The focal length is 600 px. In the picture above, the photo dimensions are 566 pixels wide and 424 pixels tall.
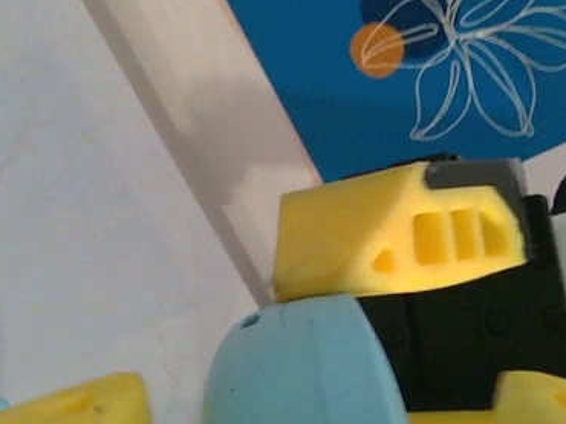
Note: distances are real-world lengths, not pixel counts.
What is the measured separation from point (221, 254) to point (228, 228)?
9.0cm

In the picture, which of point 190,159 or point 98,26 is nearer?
point 98,26

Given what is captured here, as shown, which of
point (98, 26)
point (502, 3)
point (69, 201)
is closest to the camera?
point (69, 201)

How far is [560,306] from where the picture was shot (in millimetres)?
158

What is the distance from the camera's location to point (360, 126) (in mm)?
710

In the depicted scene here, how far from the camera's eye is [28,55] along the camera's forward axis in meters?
0.569

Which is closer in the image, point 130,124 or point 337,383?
point 337,383

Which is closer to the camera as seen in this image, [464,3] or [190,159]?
[464,3]

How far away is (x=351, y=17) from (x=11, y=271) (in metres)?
0.443

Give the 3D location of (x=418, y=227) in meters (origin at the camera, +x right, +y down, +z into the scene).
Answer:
(0.028, 0.003, 0.125)

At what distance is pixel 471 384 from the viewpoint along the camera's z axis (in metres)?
0.169

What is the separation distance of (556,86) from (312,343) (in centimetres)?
63.9

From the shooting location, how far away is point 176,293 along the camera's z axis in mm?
616

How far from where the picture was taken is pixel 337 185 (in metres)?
0.131

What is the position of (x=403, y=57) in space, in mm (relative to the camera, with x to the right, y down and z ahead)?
(137, -177, 672)

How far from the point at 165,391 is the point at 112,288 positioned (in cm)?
10.2

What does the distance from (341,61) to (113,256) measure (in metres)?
0.337

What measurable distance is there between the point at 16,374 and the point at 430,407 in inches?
13.61

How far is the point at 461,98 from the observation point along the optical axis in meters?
0.667

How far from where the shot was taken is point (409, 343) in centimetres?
17.7

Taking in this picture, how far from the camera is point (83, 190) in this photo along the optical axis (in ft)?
1.838

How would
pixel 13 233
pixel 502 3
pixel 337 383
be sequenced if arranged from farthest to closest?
pixel 502 3, pixel 13 233, pixel 337 383

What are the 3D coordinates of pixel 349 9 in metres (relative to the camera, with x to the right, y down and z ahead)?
(0.076, -0.231, 0.674)
